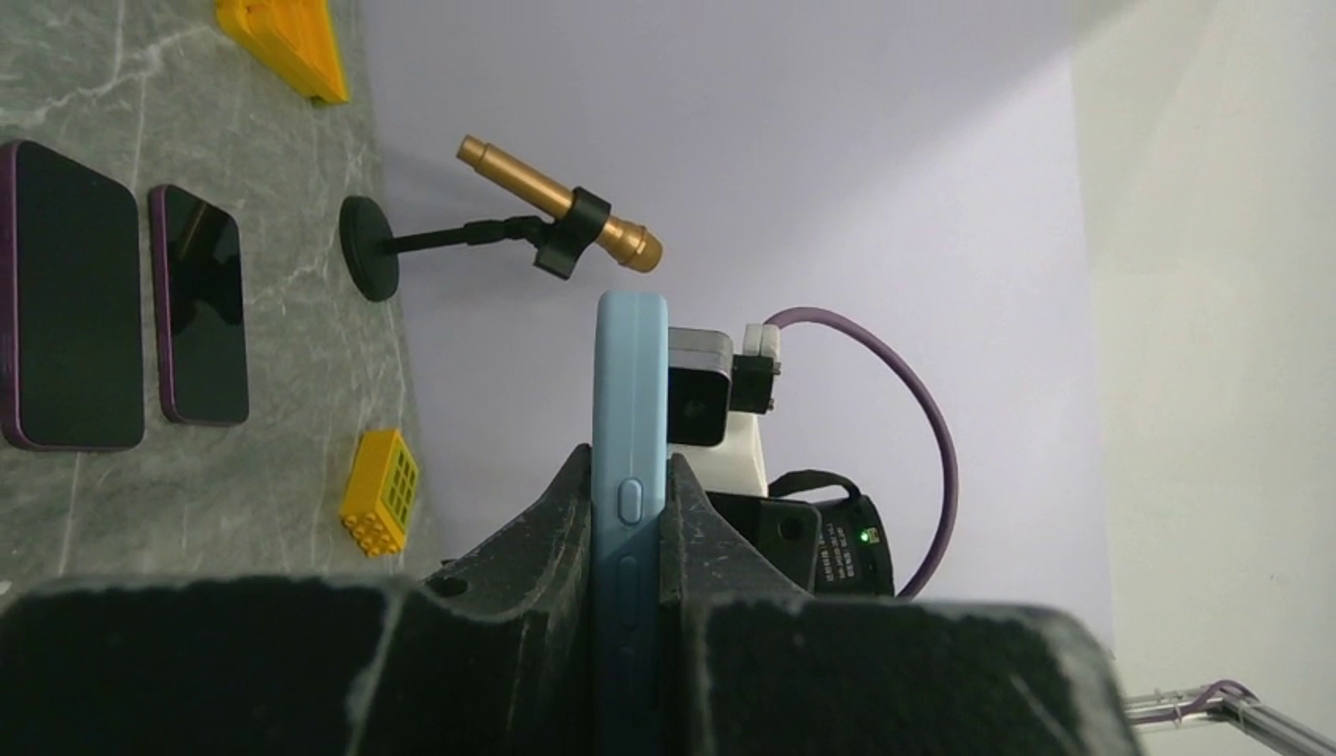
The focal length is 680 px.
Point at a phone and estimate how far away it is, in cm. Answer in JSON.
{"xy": [71, 339], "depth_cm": 32.6}
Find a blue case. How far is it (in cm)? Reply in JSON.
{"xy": [627, 484], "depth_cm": 10.6}
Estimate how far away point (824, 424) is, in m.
0.874
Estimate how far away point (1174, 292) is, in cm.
92.8
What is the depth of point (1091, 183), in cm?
90.9
